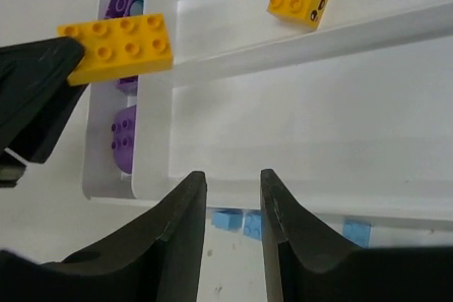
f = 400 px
### Which side should I shove the yellow brick @ (126, 47) from, right or left, so it slides out of the frame across the more distant side edge?
left

### Taking max over x of the image's centre point and the purple brick @ (124, 128), which would be picked, the object or the centre?
the centre

### Is 'go left' good advice for getting the gripper to the purple brick @ (124, 128), judging by the camera view?
yes

### If this photo were rotated 180 degrees, which side would the yellow brick @ (126, 47) be on, right or left?
right

